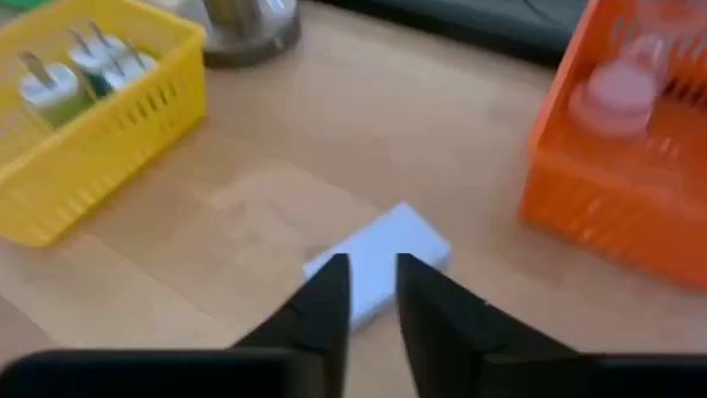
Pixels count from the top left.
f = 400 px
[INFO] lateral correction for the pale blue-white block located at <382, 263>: right
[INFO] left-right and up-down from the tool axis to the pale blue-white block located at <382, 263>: 1.2 centimeters right, then 3.7 centimeters down
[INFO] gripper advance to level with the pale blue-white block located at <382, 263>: 6.9 centimeters
